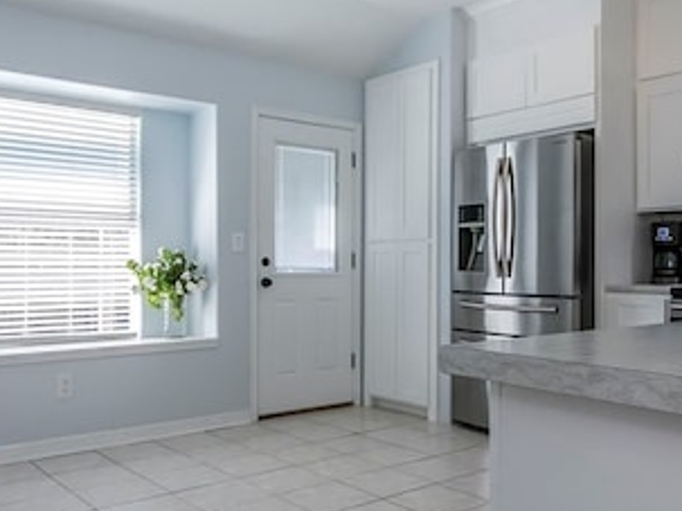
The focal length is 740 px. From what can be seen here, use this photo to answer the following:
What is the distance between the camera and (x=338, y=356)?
5280mm

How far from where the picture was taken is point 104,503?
3.34 metres

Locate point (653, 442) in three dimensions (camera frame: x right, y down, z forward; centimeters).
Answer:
(48, 29, 114)

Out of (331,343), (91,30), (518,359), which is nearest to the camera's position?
(518,359)

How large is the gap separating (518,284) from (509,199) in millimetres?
497

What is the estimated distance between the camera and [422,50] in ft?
16.1

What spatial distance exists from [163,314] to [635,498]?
410cm

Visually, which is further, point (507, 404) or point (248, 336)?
point (248, 336)

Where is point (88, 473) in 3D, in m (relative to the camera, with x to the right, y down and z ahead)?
(-1.25, 1.08, 3.79)

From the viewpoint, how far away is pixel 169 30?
4.43m

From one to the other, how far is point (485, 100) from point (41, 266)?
2913 mm

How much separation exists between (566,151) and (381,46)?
1701mm

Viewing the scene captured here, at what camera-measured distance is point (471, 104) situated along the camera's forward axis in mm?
4694

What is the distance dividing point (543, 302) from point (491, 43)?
1714 mm

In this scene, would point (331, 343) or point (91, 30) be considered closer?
point (91, 30)

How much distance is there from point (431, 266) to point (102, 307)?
2.13m

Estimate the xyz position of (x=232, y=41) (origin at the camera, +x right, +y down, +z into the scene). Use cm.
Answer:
(-69, -137, 466)

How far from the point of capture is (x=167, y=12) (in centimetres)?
425

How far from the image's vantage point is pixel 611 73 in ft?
13.0

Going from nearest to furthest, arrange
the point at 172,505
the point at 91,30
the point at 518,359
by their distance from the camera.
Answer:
1. the point at 518,359
2. the point at 172,505
3. the point at 91,30

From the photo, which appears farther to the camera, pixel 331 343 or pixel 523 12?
pixel 331 343

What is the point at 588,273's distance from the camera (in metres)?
3.93

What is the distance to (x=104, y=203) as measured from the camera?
15.6 feet
